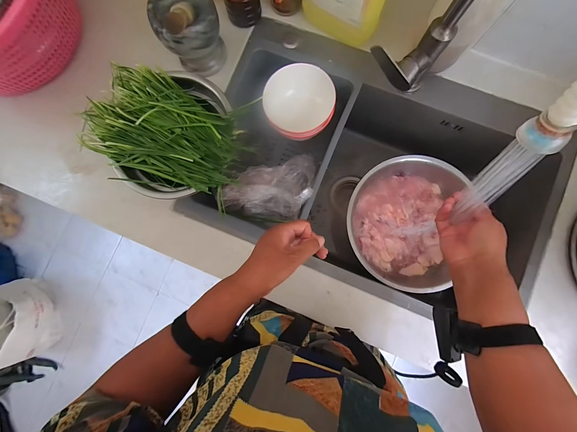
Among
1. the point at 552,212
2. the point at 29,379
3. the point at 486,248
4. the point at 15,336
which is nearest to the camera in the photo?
the point at 486,248

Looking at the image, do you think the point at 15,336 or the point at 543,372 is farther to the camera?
the point at 15,336

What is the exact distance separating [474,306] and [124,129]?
0.555 metres

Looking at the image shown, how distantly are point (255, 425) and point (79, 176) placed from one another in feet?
1.806

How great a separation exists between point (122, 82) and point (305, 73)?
1.043 ft

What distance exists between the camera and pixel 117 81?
0.395m

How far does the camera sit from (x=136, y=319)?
4.471ft

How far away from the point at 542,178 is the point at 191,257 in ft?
2.207

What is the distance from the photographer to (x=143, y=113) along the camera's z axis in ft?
1.265

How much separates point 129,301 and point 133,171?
1.235 meters

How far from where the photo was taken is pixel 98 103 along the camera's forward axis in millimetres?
394

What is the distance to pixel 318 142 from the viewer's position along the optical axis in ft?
1.820

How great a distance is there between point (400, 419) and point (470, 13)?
52.5cm

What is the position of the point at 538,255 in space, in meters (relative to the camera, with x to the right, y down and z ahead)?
(0.434, 0.068, 0.433)

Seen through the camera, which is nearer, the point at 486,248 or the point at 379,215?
the point at 486,248

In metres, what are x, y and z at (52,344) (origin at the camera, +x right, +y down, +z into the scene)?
(-1.189, 0.649, 1.253)

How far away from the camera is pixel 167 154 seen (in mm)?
382

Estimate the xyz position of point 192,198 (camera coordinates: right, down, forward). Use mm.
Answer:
(-187, -35, 484)

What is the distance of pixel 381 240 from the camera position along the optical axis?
582 millimetres

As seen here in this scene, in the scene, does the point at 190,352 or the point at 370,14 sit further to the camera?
the point at 370,14

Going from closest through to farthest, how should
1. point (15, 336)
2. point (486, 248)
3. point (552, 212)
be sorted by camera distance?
point (486, 248) < point (552, 212) < point (15, 336)

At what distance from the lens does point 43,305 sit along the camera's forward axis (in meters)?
1.237

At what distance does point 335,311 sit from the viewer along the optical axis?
1.491 feet
